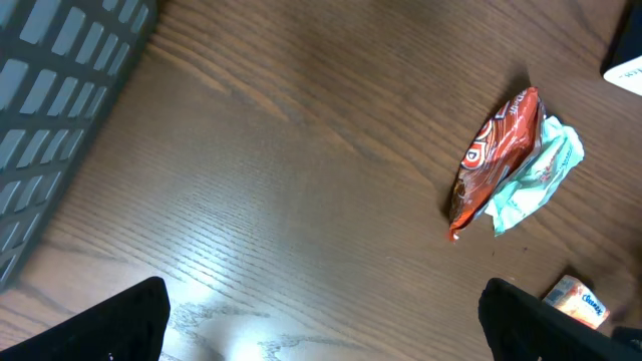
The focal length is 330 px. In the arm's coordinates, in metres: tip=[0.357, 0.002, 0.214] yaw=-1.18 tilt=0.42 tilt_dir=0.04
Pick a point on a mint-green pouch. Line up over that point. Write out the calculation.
Mint-green pouch: at (523, 194)
Going straight down, the gripper lands at: (287, 201)
Offset right in the image: about 0.216 m
Offset up in the image: about 0.010 m
Image right, in the arm's axes = (cos(yaw), sin(yaw)) = (cos(-1.18), sin(-1.18)) = (0.381, -0.925)
Image up, in the arm's axes = (-sin(yaw), cos(yaw)) = (0.925, 0.381)
Move = offset right * image right + offset up * image up = 0.216 * (0.381, -0.925) + 0.010 * (0.925, 0.381) = (0.092, -0.196) m
New position = tip + move = (0.357, 0.002) + (0.092, -0.196) = (0.449, -0.194) m
Length of the move = sqrt(0.092^2 + (-0.196)^2) = 0.217 m
Lined up before the move (within 0.02 m)? 0.217 >= 0.02, so no
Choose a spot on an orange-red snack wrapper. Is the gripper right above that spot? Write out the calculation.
Orange-red snack wrapper: at (505, 146)
Going straight down, the gripper lands at: (287, 201)
Offset right in the image: about 0.206 m
Offset up in the image: about 0.055 m
Image right, in the arm's axes = (cos(yaw), sin(yaw)) = (cos(-1.18), sin(-1.18)) = (0.381, -0.925)
Image up, in the arm's axes = (-sin(yaw), cos(yaw)) = (0.925, 0.381)
Move = offset right * image right + offset up * image up = 0.206 * (0.381, -0.925) + 0.055 * (0.925, 0.381) = (0.129, -0.170) m
New position = tip + move = (0.357, 0.002) + (0.129, -0.170) = (0.486, -0.168) m
Length of the move = sqrt(0.129^2 + (-0.170)^2) = 0.213 m
Lined up (within 0.02 m)? 0.213 >= 0.02, so no
